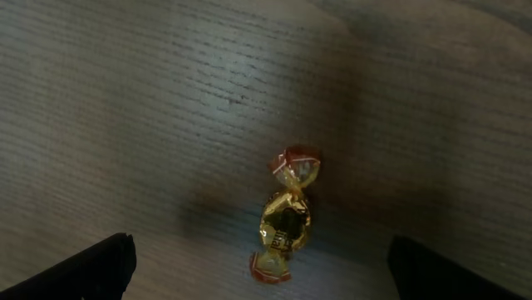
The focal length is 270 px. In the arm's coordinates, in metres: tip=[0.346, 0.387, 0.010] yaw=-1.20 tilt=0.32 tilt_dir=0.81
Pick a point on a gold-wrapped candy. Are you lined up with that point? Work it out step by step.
Gold-wrapped candy: pixel (286, 218)
Going straight down, the gripper lands at: (268, 227)
Gap right in the image ≈ 0.007 m
Gap up in the image ≈ 0.004 m
Image right, in the arm's axes = (cos(yaw), sin(yaw)) = (cos(-1.20), sin(-1.20)) = (0.362, -0.932)
Image up, in the arm's axes = (-sin(yaw), cos(yaw)) = (0.932, 0.362)
Move = gap right * image right + gap up * image up = 0.007 * (0.362, -0.932) + 0.004 * (0.932, 0.362) = (0.006, -0.005) m
New position = tip + move = (0.346, 0.387) + (0.006, -0.005) = (0.352, 0.382) m
Length of the move = sqrt(0.006^2 + (-0.005)^2) = 0.008 m
Lined up (within 0.02 m)? 0.008 < 0.02, so yes
